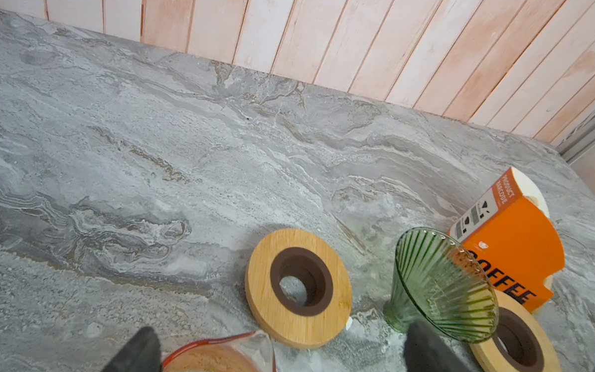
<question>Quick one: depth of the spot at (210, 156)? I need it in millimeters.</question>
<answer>About 391 millimeters.</answer>
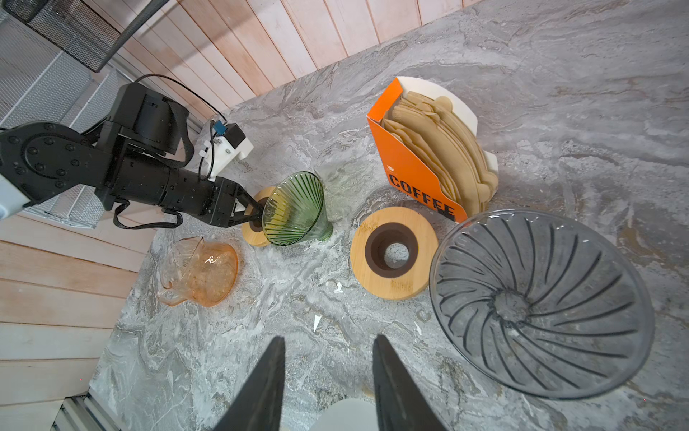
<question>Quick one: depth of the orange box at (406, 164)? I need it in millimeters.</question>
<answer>About 247 millimeters.</answer>
